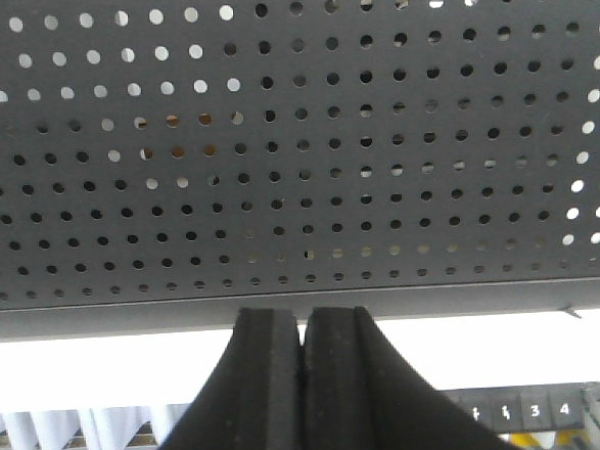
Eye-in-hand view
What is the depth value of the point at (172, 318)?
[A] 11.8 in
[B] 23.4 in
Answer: A
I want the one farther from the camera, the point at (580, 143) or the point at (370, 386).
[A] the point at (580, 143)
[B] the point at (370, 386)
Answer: A
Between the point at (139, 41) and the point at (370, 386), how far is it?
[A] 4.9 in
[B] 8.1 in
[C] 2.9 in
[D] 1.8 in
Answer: B
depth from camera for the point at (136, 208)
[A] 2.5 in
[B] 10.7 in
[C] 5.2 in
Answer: B
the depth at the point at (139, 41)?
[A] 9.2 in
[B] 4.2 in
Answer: A
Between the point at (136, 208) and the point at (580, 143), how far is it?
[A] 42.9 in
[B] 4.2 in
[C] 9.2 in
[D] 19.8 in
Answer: C
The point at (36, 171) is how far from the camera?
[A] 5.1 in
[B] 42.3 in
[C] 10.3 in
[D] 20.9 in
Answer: C
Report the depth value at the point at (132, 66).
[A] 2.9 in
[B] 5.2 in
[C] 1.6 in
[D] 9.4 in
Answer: D
